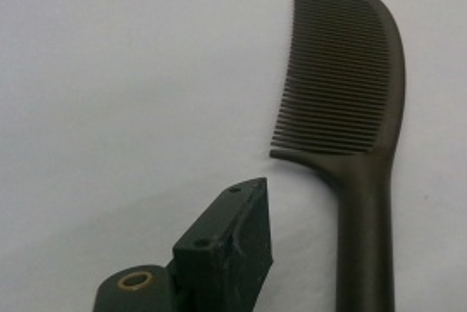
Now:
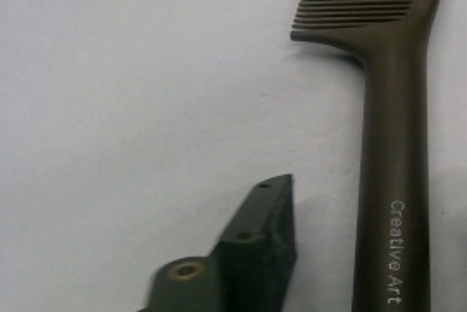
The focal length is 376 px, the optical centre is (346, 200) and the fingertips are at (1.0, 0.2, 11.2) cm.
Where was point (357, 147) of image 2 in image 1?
[330, 265]
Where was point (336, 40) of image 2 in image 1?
[312, 163]
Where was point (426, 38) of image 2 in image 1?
[390, 168]
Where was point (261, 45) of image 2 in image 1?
[237, 155]
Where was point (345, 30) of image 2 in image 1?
[321, 154]
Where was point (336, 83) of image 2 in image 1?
[310, 199]
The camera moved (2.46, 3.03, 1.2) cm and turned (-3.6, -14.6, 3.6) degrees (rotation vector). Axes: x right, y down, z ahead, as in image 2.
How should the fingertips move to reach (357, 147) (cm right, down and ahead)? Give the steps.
Match in image 1: (330, 265)
Lens distortion: small
Without the rotation = (330, 265) rotated by (3.6, 14.6, -3.6) degrees = (430, 240)
Shift in y = 240 - 147 = 93 px
Pixels from centre = 240 - 200 = 40 px
Depth = (focal length · move down - pixels from centre · move ahead) / shift = (376 · 3.03 - 40 · 1.2) / 93 = (1139.28 - 48) / 93 = 1091.28 / 93 = 11.7 cm
Right of the camera = (x - centre x) · depth / focal length = (357 - 346) · 11.7 / 376 = 0.3 cm
Down from the camera = (y - centre y) · depth / focal length = (147 - 200) · 11.7 / 376 = -1.6 cm
Offset = (right, down, depth) - fingertips = (0.3, -1.6, 11.7) - (1.0, 0.2, 11.2) = (-0.7, -1.8, 0.5) cm
Between the fingers? maybe
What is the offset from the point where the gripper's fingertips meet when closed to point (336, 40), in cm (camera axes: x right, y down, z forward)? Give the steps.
Match in image 1: (312, 163)
Lens distortion: small
Without the rotation = (312, 163) rotated by (3.6, 14.6, -3.6) degrees = (405, 138)
Shift in y = 138 - 40 = 98 px
Pixels from centre = 138 - 200 = -62 px
Depth = (focal length · move down - pixels from centre · move ahead) / shift = (376 · 3.03 - (-62) · 1.2) / 98 = (1139.28 - (-74.4)) / 98 = 1213.68 / 98 = 12.4 cm
Right of the camera = (x - centre x) · depth / focal length = (336 - 346) · 12.4 / 376 = -0.3 cm
Down from the camera = (y - centre y) · depth / focal length = (40 - 200) · 12.4 / 376 = -5.3 cm
Offset = (right, down, depth) - fingertips = (-0.3, -5.3, 12.4) - (1.0, 0.2, 11.2) = (-1.3, -5.5, 1.2) cm
Between the fingers? no
